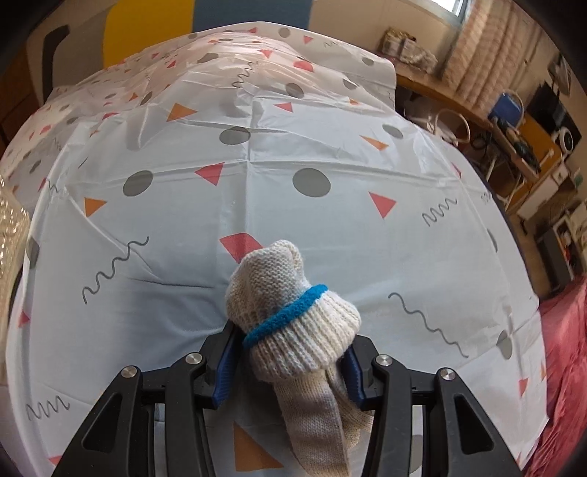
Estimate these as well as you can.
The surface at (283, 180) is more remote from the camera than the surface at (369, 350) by 0.089 m.
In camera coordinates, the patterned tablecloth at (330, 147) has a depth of 0.201 m.
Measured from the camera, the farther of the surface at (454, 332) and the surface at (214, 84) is the surface at (214, 84).
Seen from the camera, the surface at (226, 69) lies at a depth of 0.205 m.
